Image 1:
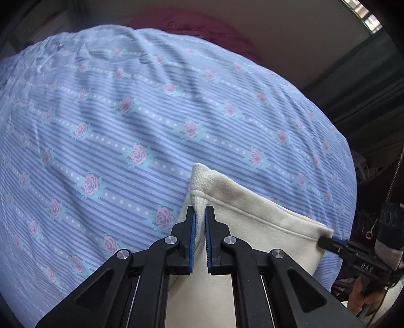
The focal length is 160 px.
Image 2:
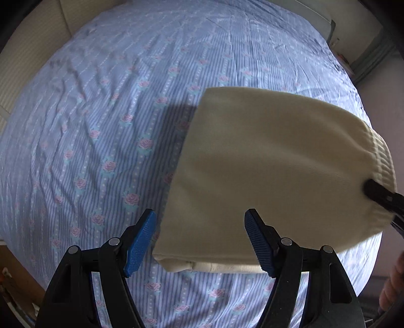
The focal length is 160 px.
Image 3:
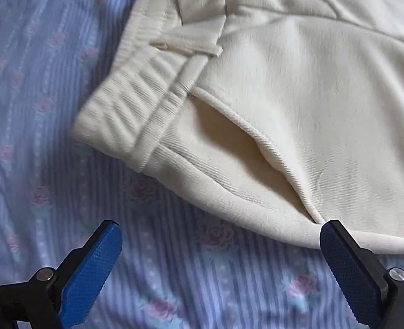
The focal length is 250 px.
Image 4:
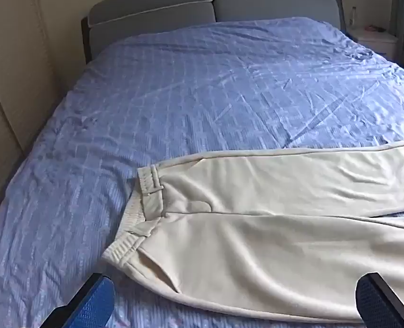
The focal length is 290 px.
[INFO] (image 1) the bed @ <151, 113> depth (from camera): 19 cm
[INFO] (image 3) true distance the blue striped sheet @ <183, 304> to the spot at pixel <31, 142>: 19 cm
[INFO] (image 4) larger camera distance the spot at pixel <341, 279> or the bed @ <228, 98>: the bed @ <228, 98>
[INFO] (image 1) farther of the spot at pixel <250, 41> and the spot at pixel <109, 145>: the spot at pixel <250, 41>
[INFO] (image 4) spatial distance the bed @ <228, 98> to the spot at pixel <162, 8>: 121 cm
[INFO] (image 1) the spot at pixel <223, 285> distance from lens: 14 cm
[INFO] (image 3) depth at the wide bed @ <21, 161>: 20 cm
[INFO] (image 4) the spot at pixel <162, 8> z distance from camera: 179 cm
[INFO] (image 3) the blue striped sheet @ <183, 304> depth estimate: 16 cm
